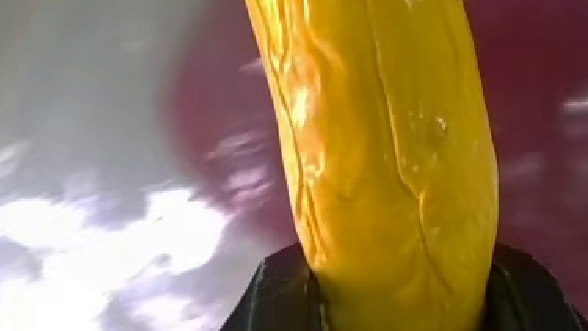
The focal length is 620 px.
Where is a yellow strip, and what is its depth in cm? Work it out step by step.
Position in the image: (388, 163)
Opposite edges: (290, 206), (496, 167)
Size in pixels = √((496 − 290)² + (206 − 167)²) = 210 px
Actual size ≈ 2.5 cm
Distance = focal length × actual size ÷ size in pixels = 620 × 2.5 ÷ 210 = 7.4 cm
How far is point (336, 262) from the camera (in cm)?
7.3
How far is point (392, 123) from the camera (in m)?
0.067
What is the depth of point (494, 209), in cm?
7.3
